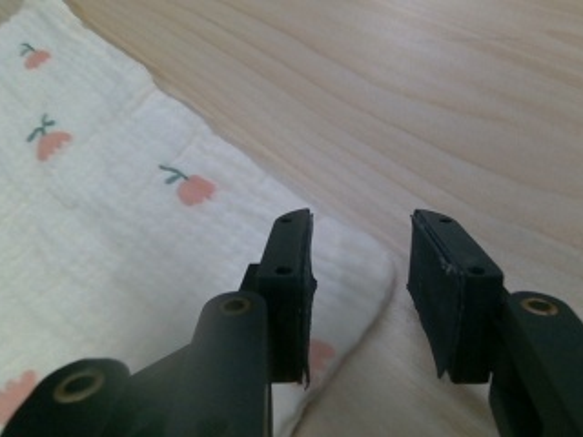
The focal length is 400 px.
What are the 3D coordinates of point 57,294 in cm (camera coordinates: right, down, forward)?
(-8.6, 2.8, 15.3)

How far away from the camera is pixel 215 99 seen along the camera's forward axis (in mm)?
178

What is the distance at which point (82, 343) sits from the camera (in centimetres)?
14.1

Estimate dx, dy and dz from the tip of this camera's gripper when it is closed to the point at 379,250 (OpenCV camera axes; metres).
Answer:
(0.010, 0.004, 0.015)

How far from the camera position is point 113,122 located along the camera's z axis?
0.619ft

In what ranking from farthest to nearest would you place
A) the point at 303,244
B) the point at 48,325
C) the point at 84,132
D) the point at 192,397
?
the point at 84,132 → the point at 48,325 → the point at 303,244 → the point at 192,397

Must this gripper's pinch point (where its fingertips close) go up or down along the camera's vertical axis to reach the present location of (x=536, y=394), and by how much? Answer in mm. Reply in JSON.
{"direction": "down", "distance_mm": 18}

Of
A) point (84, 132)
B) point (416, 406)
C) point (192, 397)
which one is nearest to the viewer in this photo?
point (192, 397)

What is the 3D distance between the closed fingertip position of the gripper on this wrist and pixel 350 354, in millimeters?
34

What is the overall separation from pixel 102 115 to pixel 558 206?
0.192 meters

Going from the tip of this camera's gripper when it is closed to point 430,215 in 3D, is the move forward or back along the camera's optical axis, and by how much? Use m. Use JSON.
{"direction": "back", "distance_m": 0.024}

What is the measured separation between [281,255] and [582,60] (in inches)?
5.48

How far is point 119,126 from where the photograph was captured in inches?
7.33

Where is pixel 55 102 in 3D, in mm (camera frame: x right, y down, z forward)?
(-116, -58, 207)

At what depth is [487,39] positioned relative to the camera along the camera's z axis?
151mm

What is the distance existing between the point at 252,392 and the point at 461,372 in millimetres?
42

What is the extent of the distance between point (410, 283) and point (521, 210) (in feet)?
0.158

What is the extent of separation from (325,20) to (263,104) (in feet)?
0.174

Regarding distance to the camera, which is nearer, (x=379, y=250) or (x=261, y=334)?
(x=261, y=334)

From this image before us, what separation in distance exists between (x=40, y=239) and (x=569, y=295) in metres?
0.190

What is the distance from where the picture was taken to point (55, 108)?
205 mm

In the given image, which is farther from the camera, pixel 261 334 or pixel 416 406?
pixel 416 406

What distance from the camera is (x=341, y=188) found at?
0.460ft

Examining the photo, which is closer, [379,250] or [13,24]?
[379,250]

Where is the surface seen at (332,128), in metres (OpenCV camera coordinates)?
(0.016, -0.035, 0.153)

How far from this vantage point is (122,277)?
14.8cm

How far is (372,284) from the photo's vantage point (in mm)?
122
